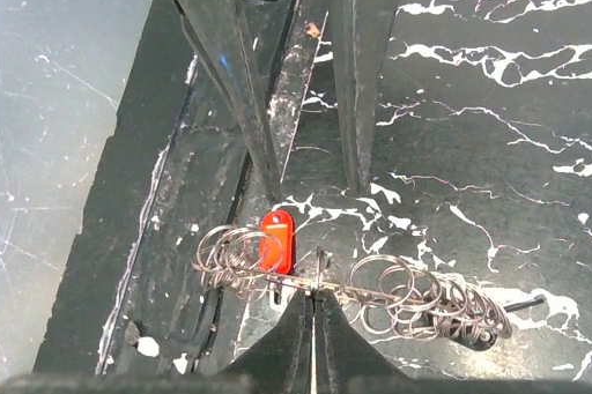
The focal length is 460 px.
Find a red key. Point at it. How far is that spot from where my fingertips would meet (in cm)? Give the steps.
Where the fingertips would meet: at (315, 300), depth ≈ 14.9 cm
Red key: at (276, 252), depth ≈ 30.6 cm
Forward = object depth − fingertip depth = 30.6 − 14.9 = 15.7 cm
Right of the fingertips ≈ -2.7 cm
Down from the fingertips ≈ -1.2 cm
Total distance = √(forward² + right² + down²) = √(15.7² + (-2.7)² + (-1.2)²) = 16.0 cm
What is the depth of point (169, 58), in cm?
36.1
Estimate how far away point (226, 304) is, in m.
0.32
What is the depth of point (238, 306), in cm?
31.5
